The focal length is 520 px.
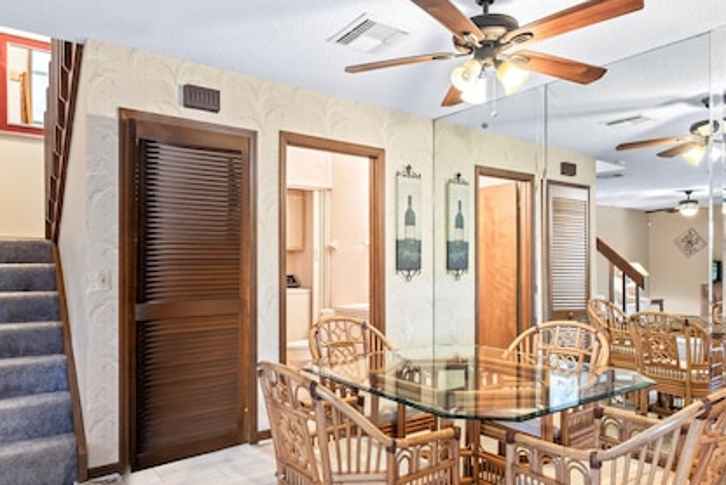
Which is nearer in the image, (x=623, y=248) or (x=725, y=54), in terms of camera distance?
(x=725, y=54)

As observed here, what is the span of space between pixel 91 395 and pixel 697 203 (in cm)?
392

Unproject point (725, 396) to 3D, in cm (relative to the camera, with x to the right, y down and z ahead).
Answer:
(100, 43, 145)

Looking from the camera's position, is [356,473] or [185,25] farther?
[185,25]

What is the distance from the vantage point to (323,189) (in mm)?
6023

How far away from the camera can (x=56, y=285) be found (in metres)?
3.80

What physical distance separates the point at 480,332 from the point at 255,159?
2.77 metres

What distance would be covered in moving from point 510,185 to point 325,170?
7.01 feet

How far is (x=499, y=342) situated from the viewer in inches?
197

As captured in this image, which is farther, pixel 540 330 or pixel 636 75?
pixel 636 75

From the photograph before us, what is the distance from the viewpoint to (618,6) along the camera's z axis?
2108 mm

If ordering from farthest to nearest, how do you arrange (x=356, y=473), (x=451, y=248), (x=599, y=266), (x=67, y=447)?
(x=451, y=248) > (x=599, y=266) > (x=67, y=447) > (x=356, y=473)

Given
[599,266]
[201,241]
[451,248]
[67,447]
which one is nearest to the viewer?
[67,447]

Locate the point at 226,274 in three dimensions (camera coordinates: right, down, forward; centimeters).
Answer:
(-95, 23, 356)

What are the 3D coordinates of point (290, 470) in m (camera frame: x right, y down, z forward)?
(-0.27, 0.83, 1.86)

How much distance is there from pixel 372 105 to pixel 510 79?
6.67 ft

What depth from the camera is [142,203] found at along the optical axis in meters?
3.23

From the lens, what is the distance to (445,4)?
2.10m

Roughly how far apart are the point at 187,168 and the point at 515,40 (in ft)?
7.01

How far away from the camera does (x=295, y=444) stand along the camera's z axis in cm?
176

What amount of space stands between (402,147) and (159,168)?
2152 millimetres

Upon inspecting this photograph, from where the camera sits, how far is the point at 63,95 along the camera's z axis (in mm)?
3596

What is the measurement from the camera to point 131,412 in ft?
10.2
